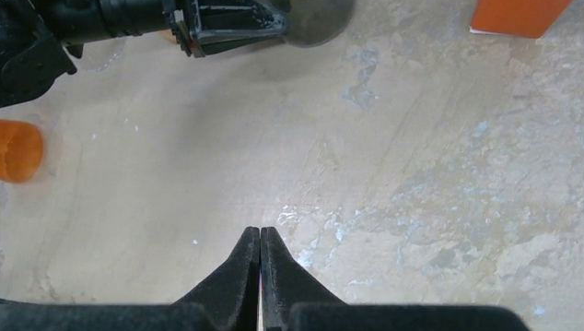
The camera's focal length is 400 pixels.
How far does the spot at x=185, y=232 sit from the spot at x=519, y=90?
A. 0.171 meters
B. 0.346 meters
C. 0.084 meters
B
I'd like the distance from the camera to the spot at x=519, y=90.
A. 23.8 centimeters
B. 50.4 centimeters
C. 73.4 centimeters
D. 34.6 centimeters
D
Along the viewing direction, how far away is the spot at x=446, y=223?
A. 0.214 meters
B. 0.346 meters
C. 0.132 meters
B
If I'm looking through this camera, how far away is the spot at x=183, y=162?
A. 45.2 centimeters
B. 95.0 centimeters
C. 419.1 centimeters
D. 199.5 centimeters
A
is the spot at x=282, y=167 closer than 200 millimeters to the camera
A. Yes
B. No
B
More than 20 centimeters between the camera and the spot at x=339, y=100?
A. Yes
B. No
A
